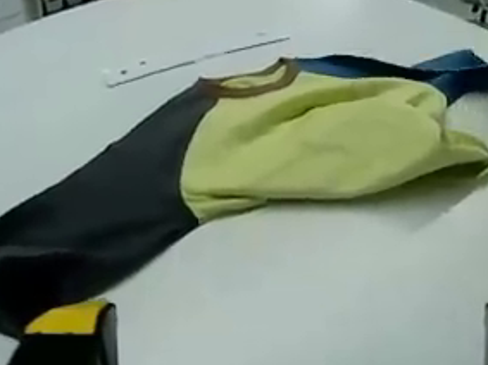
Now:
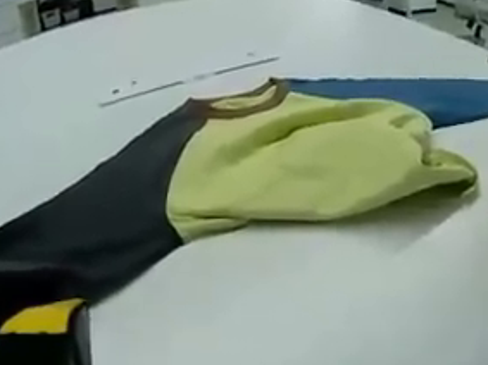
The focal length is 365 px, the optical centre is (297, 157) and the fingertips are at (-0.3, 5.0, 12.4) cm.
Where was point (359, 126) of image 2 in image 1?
[375, 104]
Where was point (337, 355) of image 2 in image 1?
[357, 337]
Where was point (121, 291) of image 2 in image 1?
[135, 275]
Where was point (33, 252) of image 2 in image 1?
[44, 236]
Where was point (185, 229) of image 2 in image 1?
[201, 210]
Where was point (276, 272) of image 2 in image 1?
[295, 252]
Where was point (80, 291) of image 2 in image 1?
[95, 278]
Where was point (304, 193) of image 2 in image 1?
[322, 171]
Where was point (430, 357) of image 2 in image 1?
[448, 339]
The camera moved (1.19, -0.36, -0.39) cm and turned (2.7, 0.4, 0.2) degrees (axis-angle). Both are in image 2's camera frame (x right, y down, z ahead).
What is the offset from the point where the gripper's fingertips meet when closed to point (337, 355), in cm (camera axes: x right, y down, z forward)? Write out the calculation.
Same point in image 1: (357, 337)
Lens distortion: too large to triangulate
Depth ~ 20.0 cm
Right of the camera ~ 2.4 cm
Down from the camera ~ 12.2 cm
From the fingertips = (right, down, depth) - fingertips = (2.4, 12.2, 20.0) - (-0.3, 5.0, 12.4) = (2.7, 7.2, 7.6) cm
Between the fingers? no
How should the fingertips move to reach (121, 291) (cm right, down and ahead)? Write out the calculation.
Same point in image 1: (135, 275)
Lens distortion: too large to triangulate
Depth ~ 23.0 cm
Right of the camera ~ -12.8 cm
Down from the camera ~ 9.8 cm
From the fingertips = (right, down, depth) - fingertips = (-12.8, 9.8, 23.0) - (-0.3, 5.0, 12.4) = (-12.5, 4.8, 10.6) cm
Between the fingers? no
